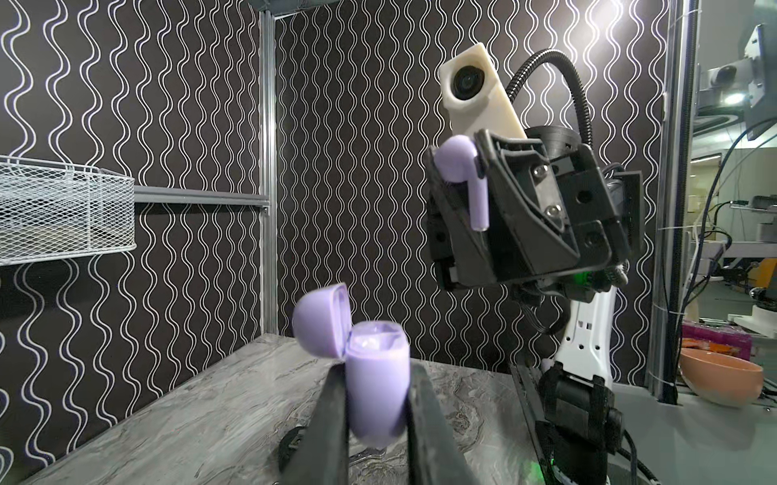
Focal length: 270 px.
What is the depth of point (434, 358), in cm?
76.1
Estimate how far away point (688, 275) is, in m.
0.548
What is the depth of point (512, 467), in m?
0.417
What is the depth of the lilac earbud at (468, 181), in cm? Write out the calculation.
True span ≈ 3.0 cm
Edges: (446, 140), (488, 217)
Span in the image = √((488 − 446)² + (217 − 140)²) = 88 px
Distance = focal length × true span / span in the image = 270 × 3.0 / 88 = 9.2 cm
